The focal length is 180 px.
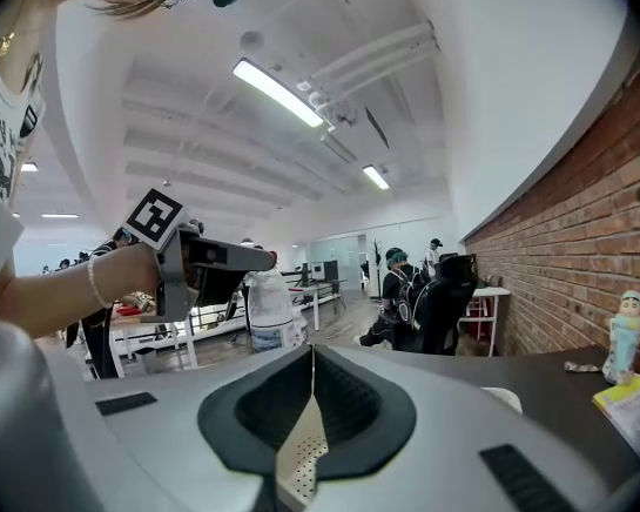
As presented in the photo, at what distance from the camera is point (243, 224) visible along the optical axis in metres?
5.924

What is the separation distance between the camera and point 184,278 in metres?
0.173

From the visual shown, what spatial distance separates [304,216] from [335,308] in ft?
10.822

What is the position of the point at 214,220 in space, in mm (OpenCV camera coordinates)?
(-3654, -1256, 5521)

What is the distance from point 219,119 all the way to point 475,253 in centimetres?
469.4

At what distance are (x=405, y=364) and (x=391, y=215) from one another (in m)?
4.739

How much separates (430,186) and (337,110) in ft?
11.459

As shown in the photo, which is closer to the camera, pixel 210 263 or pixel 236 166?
pixel 210 263

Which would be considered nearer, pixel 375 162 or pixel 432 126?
pixel 432 126

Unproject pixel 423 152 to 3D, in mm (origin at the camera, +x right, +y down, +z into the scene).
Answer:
(2059, -2061, 2970)

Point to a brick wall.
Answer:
(593,230)

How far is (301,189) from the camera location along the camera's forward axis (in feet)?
16.774

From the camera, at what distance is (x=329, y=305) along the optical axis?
15.691 feet

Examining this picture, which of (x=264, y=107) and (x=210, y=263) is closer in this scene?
(x=210, y=263)

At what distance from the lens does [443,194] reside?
3.909 meters

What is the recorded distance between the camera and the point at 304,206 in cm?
598.1

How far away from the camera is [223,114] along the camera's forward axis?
6.655 feet

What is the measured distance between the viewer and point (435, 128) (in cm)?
224.8
